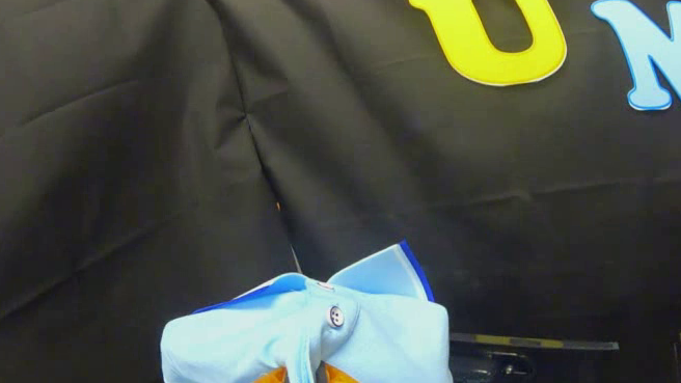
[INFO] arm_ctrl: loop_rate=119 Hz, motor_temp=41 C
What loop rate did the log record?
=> 119 Hz
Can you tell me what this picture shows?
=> A light blue collared garment with dark blue edging is at the orange tips of a gripper, in front of a black fabric wall with a yellow letter and a light blue letter on it.
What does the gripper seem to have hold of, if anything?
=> a light blue collared shirt
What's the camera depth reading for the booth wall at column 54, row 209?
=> ~0.461 metres
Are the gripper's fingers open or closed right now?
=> The gripper looks closed, or nearly so, with its orange tips close together.
